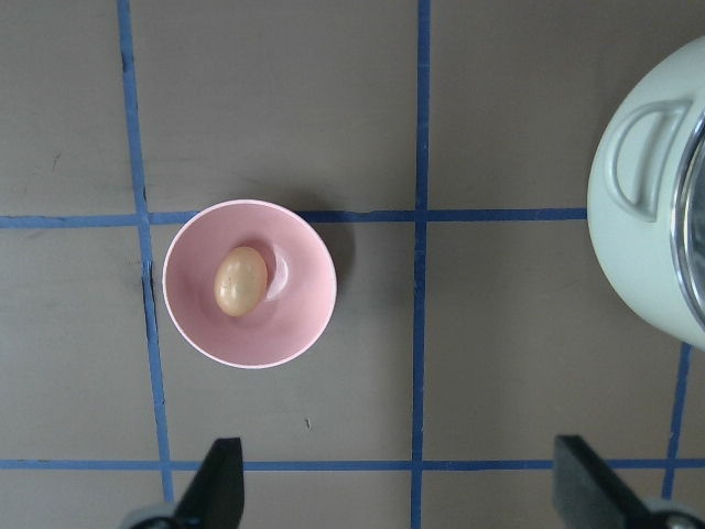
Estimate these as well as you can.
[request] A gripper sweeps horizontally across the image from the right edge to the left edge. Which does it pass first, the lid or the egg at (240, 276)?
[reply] the lid
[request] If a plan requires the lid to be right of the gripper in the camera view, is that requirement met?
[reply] yes
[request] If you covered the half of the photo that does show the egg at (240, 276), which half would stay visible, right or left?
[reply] right
